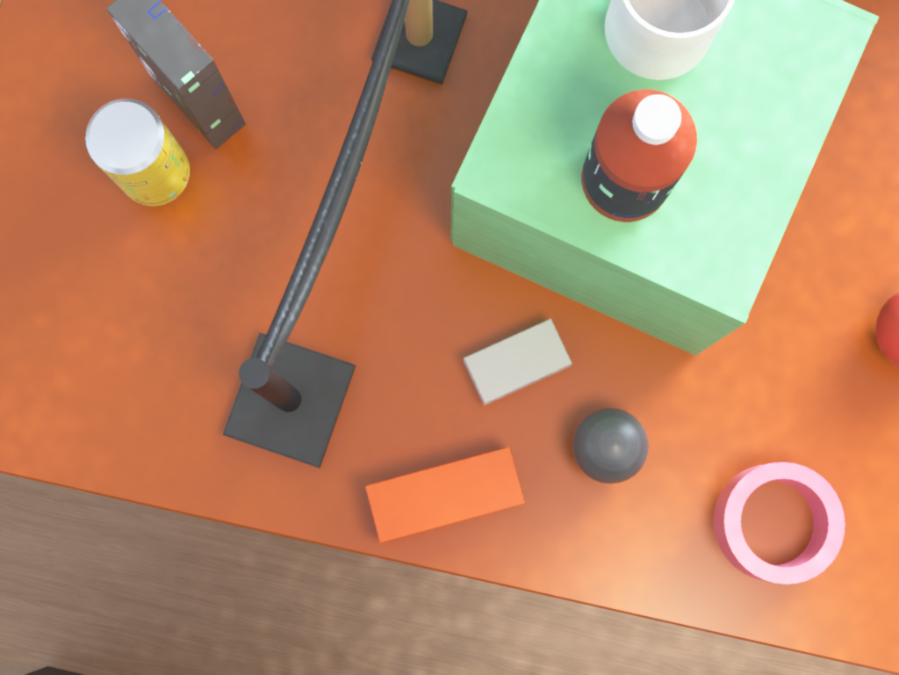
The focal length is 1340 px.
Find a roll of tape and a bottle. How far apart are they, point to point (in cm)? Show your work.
Roll of tape: at (821, 511), depth ≈ 117.0 cm
Bottle: at (638, 155), depth ≈ 90.1 cm
Offset across the image ≈ 34.0 cm
Depth offset = 117.0 - 90.1 = 26.9 cm
Distance = sqrt(offset across the image^2 + depth offset^2) = sqrt(34.0^2 + 26.9^2) = 43.4 cm
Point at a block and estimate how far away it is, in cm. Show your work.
Position in the image: (444, 495)
Edges: (372, 514), (516, 475)
Size in pixels = sqrt((516 - 372)^2 + (514 - 475)^2) = 149 px
Real size ≈ 12.9 cm
Depth = focal length * real size / size in pixels = 1340 * 12.9 / 149 = 116.0 cm
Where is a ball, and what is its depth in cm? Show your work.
Position in the image: (610, 446)
Edges: (584, 419), (637, 472)
Size in pixels = sqrt((637 - 584)^2 + (472 - 419)^2) = 75 px
Real size ≈ 6.4 cm
Depth = focal length * real size / size in pixels = 1340 * 6.4 / 75 = 114.3 cm
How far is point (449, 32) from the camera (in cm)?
124.6
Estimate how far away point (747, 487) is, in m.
1.157
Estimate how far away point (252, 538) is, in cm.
199.4
